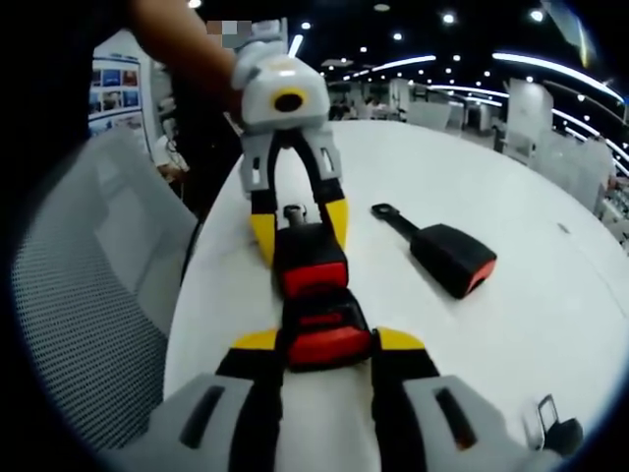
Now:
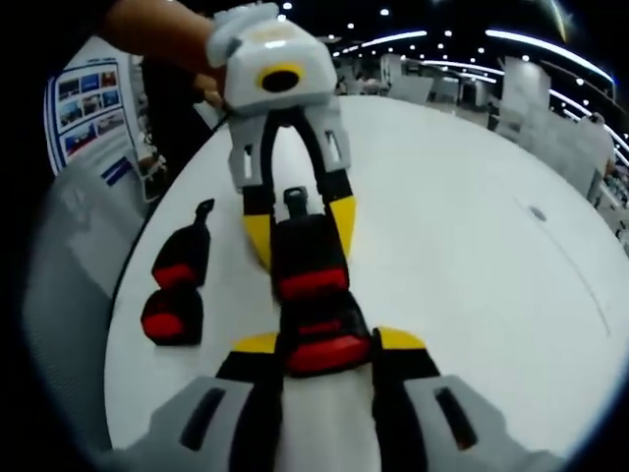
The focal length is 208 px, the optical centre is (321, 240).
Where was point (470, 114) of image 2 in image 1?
[475, 138]
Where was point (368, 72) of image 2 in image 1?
[377, 96]
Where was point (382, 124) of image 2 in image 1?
[420, 149]
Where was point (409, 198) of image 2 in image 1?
[480, 214]
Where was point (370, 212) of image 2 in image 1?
[460, 225]
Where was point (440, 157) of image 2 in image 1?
[482, 181]
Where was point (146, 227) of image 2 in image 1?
[204, 228]
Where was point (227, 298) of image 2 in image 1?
[379, 302]
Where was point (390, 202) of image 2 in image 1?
[469, 217]
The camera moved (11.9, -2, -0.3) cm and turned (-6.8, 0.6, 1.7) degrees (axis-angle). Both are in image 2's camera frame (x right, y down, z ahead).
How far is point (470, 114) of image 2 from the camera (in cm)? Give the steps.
Match in image 1: (475, 138)
Lens distortion: too large to triangulate
Estimated depth ≈ 333.7 cm
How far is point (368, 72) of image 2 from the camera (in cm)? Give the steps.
Match in image 1: (377, 96)
Lens distortion: too large to triangulate
Estimated depth ≈ 418.4 cm
